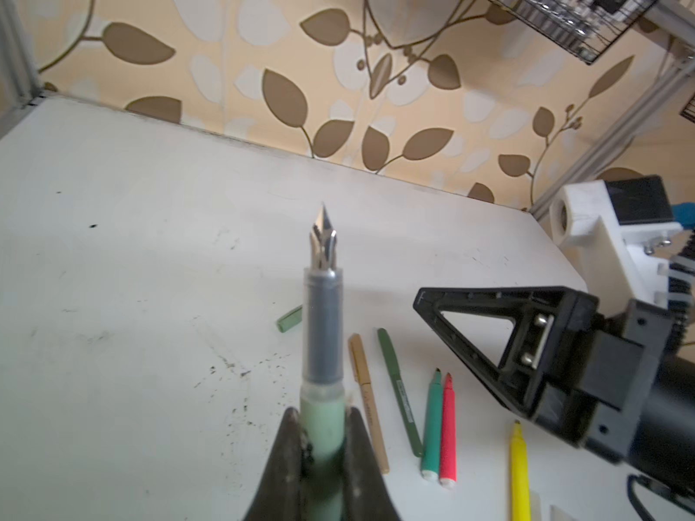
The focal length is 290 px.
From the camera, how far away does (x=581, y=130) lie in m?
0.730

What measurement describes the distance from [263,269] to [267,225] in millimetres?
84

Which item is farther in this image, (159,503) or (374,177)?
(374,177)

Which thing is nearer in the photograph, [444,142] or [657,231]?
[657,231]

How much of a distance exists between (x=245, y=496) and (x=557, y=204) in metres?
0.321

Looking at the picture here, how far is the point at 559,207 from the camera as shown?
21.6 cm

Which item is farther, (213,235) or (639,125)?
(639,125)

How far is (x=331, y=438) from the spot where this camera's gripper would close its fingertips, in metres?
0.021

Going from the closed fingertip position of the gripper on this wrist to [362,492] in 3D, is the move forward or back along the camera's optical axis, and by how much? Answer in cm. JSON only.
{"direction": "back", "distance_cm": 3.2}

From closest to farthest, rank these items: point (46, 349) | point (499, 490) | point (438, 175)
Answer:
point (46, 349)
point (499, 490)
point (438, 175)

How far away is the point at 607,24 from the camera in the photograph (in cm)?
40.7

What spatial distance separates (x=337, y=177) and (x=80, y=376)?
498 millimetres

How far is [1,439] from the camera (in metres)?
0.197

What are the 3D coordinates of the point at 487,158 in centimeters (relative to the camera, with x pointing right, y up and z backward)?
(33.3, 23.2, -73.7)

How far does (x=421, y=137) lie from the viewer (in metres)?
0.663

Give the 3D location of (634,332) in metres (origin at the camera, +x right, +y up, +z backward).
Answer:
(0.136, -0.032, -0.152)

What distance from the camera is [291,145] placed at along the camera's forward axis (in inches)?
24.16

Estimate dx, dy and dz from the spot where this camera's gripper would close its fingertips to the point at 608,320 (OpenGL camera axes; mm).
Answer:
(146, 20, -73)

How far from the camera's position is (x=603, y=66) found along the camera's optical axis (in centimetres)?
63.0

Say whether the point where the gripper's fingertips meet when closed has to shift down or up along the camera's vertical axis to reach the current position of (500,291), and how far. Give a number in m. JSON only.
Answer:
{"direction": "up", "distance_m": 0.032}

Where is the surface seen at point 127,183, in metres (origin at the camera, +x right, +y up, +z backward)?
(-0.316, 0.103, -0.388)

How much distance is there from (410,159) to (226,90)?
0.416m

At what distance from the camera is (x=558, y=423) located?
155 mm

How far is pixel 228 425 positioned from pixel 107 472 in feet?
0.302

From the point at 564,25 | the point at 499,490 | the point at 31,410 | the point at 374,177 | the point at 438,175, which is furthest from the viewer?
the point at 438,175

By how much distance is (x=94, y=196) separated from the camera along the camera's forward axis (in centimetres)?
35.5

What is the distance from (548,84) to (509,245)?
0.316 metres
